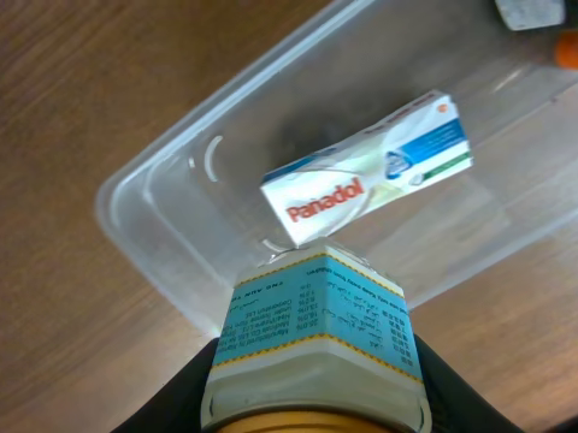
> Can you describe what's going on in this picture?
A clear plastic bin sits on a brown wooden surface, with a small white medicine box inside it. In the foreground, dark gripper fingers surround an object with a light blue printed label, and something orange peeks in at the upper right.
> Need to know the nearer one: pixel (323, 190) or pixel (45, 270).
It's pixel (323, 190).
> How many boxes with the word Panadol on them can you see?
Just one
> Calculate the distance from the Panadol box at pixel (366, 178) to the blue-and-white label at pixel (316, 327).
Looks like 0.169 m.
> Give the depth of pixel (479, 191) relative to the camera.
0.269 m from the camera.
> Need the farther of the blue-and-white label at pixel (316, 327) and the Panadol box at pixel (366, 178) from the camera.
That would be the Panadol box.
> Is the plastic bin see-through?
Yes, the bin is made of clear plastic.
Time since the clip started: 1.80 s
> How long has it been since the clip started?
It has been 1.80 s since the clip started.
